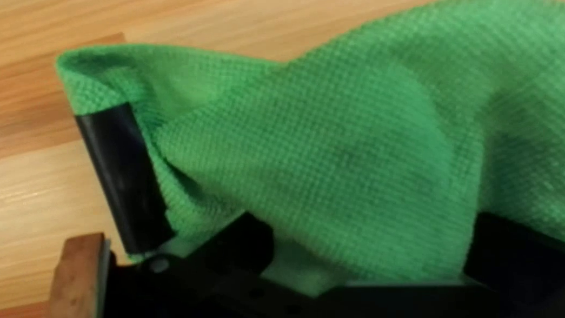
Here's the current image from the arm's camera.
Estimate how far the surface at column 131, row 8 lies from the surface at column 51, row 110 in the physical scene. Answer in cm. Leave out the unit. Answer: 5.2
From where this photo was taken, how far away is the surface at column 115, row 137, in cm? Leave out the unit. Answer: 13.6
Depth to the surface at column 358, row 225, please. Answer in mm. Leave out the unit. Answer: 126
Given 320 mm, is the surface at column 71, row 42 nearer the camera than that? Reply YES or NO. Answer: YES
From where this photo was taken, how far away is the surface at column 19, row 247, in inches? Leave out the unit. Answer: 7.1
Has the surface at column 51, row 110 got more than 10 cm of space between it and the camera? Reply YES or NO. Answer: YES
